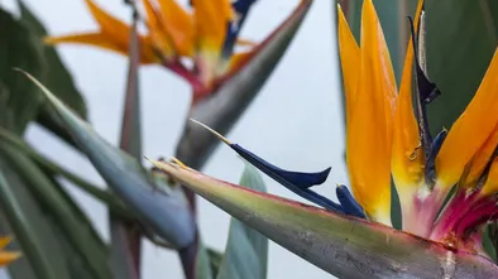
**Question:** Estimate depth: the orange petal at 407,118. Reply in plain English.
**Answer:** The orange petal at 407,118 sits about 0.492 m away.

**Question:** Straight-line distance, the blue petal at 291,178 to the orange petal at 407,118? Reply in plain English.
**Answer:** Approximately 0.055 m.

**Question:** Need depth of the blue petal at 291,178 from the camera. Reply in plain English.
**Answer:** Maybe 0.479 m.

